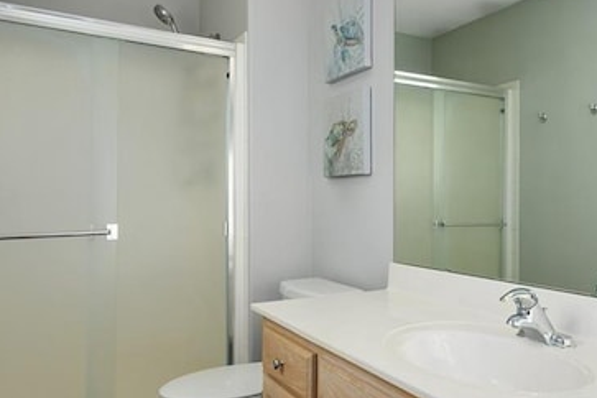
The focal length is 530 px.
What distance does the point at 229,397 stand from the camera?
188 centimetres

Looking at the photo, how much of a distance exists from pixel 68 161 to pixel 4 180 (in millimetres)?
236

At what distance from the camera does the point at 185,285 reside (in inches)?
101

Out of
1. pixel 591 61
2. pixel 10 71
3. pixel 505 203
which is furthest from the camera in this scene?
pixel 10 71

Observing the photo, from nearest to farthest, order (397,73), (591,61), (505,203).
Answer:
1. (591,61)
2. (505,203)
3. (397,73)

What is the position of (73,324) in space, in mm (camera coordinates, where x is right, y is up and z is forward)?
(-925, -526, 2379)

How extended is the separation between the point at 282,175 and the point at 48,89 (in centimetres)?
103

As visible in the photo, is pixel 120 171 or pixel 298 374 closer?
pixel 298 374

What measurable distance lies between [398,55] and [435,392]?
53.2 inches

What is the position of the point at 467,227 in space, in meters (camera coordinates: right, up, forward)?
(0.53, -0.09, 1.61)

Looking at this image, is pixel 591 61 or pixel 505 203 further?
pixel 505 203

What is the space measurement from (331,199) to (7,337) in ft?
4.60

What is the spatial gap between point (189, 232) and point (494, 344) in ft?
5.36

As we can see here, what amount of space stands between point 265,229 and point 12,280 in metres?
1.02

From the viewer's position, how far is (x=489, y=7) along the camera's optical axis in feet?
5.03

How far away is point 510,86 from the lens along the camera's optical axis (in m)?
1.46

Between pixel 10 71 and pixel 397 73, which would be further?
pixel 10 71

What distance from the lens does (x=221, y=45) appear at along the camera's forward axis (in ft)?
8.46

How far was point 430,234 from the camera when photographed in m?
1.77

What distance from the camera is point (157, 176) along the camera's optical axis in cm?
252

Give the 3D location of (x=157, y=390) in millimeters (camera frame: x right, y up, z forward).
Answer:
(-616, -855, 2489)

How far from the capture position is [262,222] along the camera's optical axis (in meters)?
2.53

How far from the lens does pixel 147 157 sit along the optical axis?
8.23ft
